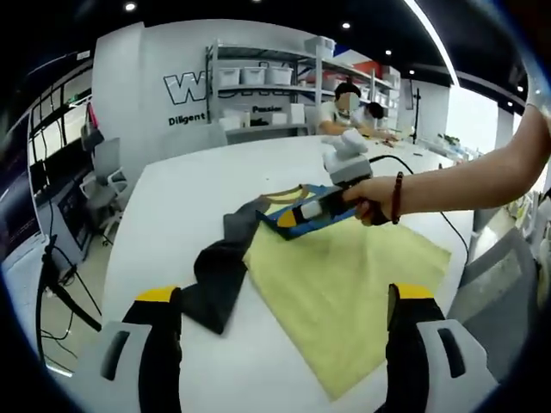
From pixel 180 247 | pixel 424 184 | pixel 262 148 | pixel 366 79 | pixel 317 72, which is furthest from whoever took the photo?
pixel 366 79

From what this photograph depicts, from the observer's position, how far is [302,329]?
7.44 inches

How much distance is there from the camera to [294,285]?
25.0 centimetres

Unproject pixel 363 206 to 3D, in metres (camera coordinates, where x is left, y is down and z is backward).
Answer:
(-0.120, 0.001, -0.241)

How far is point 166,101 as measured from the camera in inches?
71.60

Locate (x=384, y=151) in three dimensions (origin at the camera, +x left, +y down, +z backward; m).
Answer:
(-0.692, -0.363, -1.021)

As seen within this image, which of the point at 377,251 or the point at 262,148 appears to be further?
the point at 262,148

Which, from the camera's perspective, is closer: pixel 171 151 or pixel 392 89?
pixel 171 151

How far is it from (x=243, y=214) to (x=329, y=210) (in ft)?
0.680

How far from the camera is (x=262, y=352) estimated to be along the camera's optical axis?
16.4 cm

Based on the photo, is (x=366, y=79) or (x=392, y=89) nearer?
(x=366, y=79)

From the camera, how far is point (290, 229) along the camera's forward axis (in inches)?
13.90

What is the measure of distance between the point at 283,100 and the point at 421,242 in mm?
3120

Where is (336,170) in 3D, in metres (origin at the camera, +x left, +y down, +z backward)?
(-0.080, -0.049, -0.245)

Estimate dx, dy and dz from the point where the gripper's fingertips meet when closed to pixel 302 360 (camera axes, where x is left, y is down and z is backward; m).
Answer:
(-0.029, 0.129, -0.029)

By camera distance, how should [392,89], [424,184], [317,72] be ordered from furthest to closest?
[392,89], [317,72], [424,184]

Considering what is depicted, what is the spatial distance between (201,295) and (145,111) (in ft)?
8.495

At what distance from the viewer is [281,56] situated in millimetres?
2071

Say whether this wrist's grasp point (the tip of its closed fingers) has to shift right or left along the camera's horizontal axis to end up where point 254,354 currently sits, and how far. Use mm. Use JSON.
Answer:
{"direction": "left", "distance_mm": 27}

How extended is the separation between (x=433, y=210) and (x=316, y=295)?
199 millimetres

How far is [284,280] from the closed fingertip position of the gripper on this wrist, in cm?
14.6

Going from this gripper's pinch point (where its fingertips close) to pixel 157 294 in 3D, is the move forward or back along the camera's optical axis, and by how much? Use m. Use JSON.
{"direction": "back", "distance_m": 0.047}

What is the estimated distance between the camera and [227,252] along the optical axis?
0.267m

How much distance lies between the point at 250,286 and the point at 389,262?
242 mm

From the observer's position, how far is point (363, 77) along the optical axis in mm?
2844

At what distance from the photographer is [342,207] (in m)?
0.256

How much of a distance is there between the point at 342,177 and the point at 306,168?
0.434 m
